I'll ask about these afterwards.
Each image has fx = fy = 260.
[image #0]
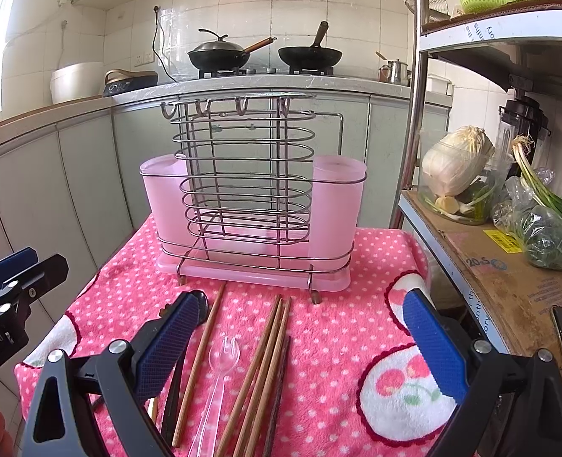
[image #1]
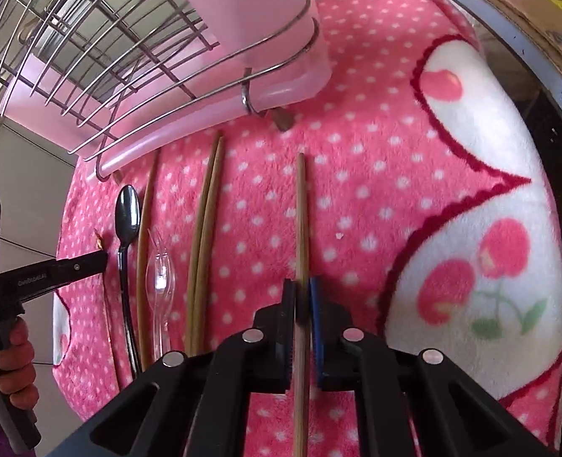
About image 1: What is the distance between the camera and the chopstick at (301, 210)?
5.5 inches
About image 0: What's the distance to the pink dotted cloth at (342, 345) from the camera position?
10.1 inches
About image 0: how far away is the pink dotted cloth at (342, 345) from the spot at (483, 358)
8.8 inches
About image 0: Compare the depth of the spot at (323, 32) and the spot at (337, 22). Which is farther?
the spot at (337, 22)
